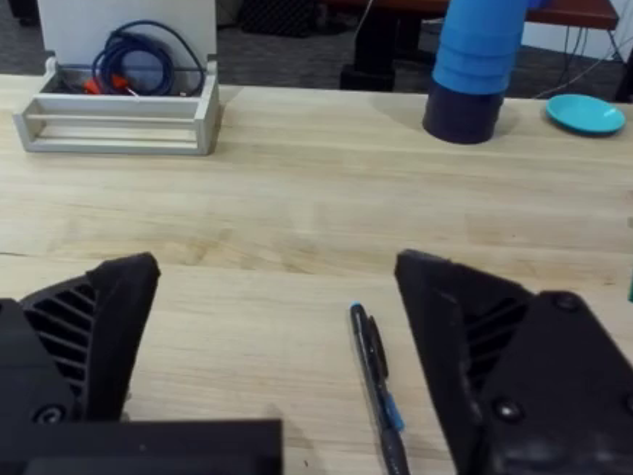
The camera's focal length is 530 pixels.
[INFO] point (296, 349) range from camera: 34.8 cm
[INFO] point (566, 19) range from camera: 119.8 cm
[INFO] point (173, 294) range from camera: 37.7 cm
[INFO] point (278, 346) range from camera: 34.9 cm
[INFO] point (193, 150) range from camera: 51.0 cm
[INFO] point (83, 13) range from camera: 52.7 cm
